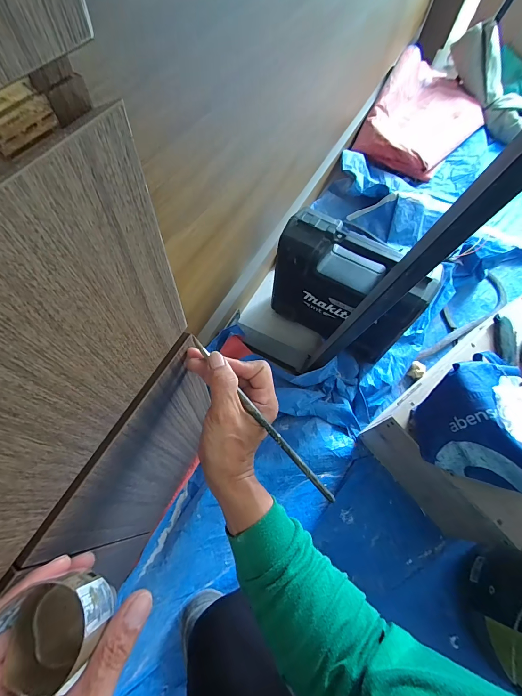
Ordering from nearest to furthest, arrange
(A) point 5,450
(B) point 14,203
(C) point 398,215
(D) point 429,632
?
1. (B) point 14,203
2. (A) point 5,450
3. (D) point 429,632
4. (C) point 398,215

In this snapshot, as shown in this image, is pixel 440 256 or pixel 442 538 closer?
pixel 440 256

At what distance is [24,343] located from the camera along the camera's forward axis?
150 mm

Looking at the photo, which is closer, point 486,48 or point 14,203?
point 14,203

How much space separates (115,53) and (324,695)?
0.562 meters

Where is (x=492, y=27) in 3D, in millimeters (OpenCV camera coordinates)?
(870, -1207, 1180)

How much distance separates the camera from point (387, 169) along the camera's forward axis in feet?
3.811

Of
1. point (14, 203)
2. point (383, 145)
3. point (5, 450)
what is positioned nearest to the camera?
point (14, 203)

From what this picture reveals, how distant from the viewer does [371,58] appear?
2.931ft

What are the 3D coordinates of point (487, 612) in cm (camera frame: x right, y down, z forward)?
(41.4, 48.3, 57.2)

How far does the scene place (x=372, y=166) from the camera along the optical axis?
117.5 centimetres

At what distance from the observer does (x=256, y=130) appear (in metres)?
0.512

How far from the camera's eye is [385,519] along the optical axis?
68.5cm

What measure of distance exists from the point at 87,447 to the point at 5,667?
12.9 centimetres

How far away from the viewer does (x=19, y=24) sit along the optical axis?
0.099 metres

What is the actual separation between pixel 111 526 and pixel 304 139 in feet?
2.787

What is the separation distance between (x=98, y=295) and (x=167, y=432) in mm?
274

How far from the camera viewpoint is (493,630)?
1.746 feet

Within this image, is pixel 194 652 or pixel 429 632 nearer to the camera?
pixel 194 652

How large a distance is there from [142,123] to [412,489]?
2.612 feet

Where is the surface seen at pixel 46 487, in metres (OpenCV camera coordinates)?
(-0.150, 0.097, 0.219)

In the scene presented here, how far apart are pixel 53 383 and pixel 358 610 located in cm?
33.6

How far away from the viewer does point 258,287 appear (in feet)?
3.029
